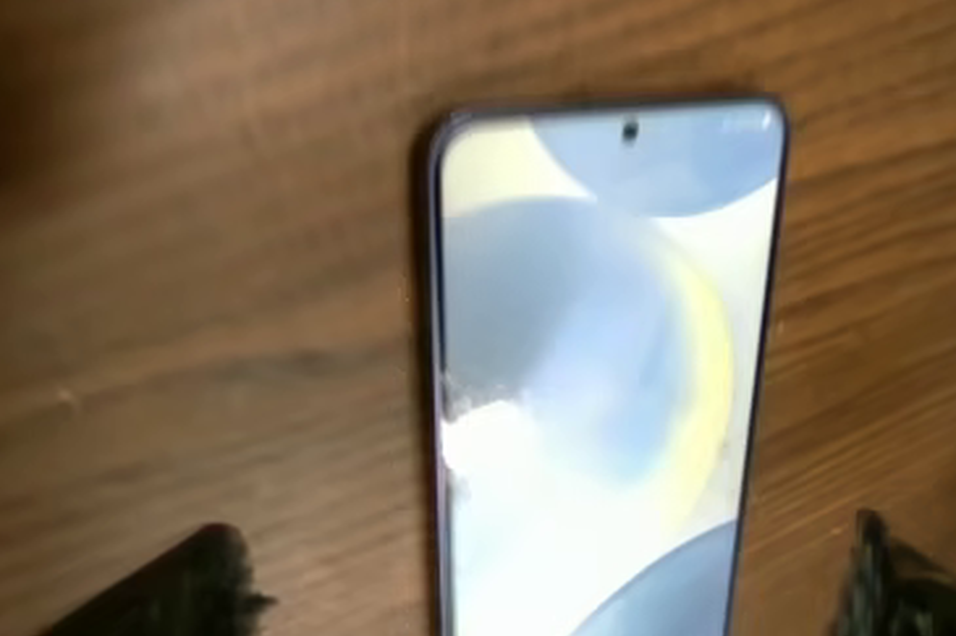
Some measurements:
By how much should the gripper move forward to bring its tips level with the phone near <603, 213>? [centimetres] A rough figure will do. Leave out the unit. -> 7
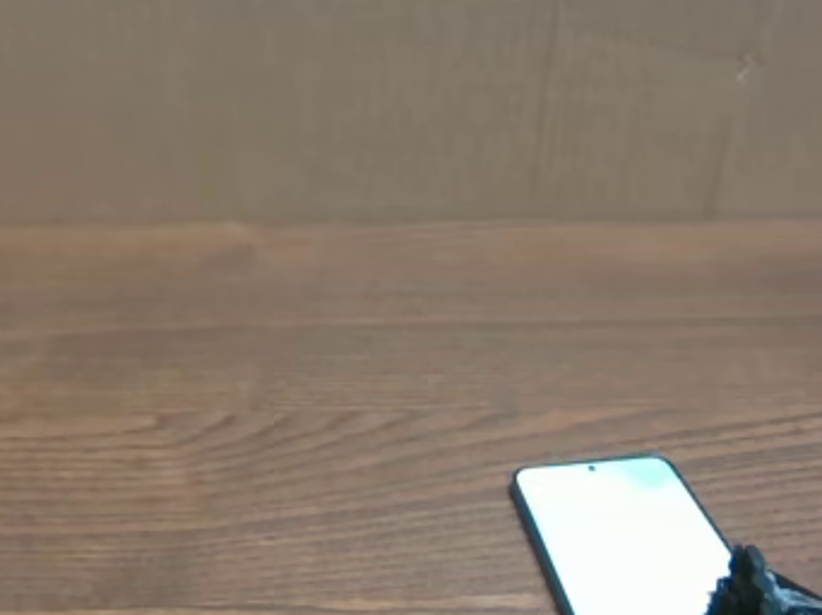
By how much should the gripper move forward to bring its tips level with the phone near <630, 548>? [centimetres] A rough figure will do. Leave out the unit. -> 18
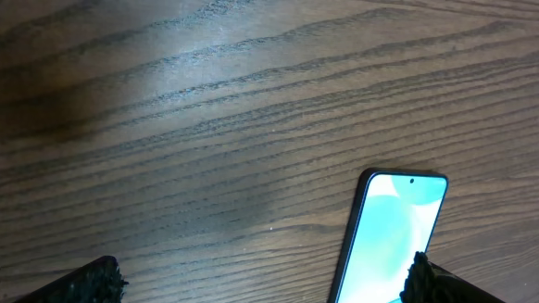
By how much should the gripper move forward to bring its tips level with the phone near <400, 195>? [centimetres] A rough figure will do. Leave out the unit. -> 10
